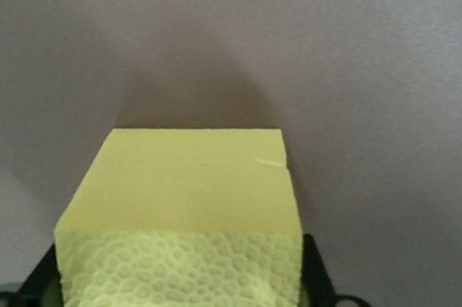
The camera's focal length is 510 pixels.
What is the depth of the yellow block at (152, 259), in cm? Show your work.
True size ≈ 6.1 cm
Endpoints: (57, 259), (299, 259)
Size in pixels = 299 - 57 = 242 px
Depth = focal length × true size / size in pixels = 510 × 6.1 / 242 = 12.9 cm
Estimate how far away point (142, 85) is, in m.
0.175
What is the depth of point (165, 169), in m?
0.153
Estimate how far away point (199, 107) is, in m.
0.177
